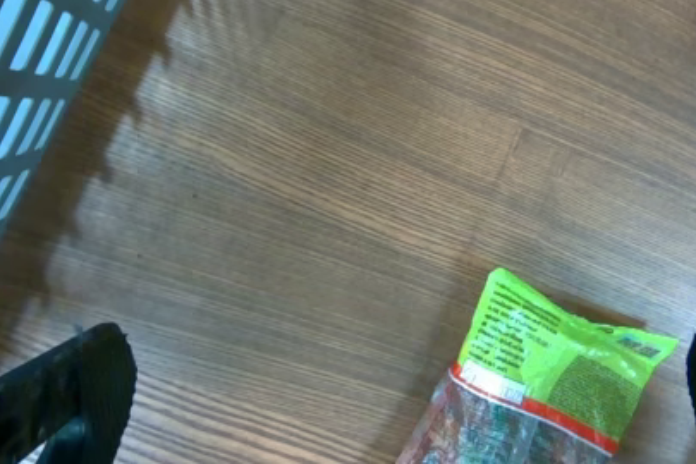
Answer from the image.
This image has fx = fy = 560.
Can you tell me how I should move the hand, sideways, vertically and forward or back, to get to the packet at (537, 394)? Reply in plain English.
In gripper coordinates, the offset from the fingertips to the packet at (537, 394) is 7.5 cm to the right, 20.5 cm down and 16.9 cm forward.
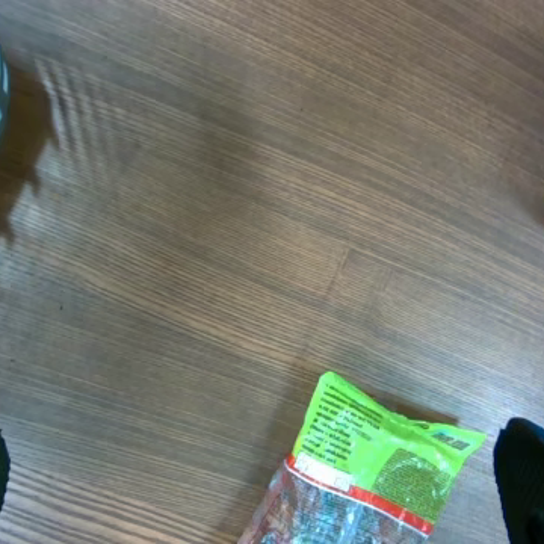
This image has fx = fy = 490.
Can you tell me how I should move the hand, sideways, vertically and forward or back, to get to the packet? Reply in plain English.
In gripper coordinates, the offset from the fingertips to the packet is 7.5 cm to the right, 20.6 cm down and 16.8 cm forward.
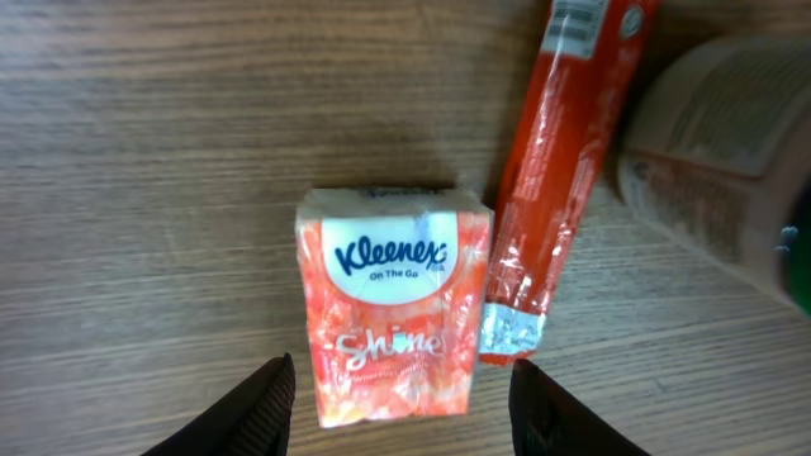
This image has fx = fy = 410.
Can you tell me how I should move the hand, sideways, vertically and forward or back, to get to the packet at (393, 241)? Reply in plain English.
In gripper coordinates, the offset from the fingertips to the packet at (393, 241) is 0.2 cm to the left, 2.5 cm up and 2.1 cm forward.
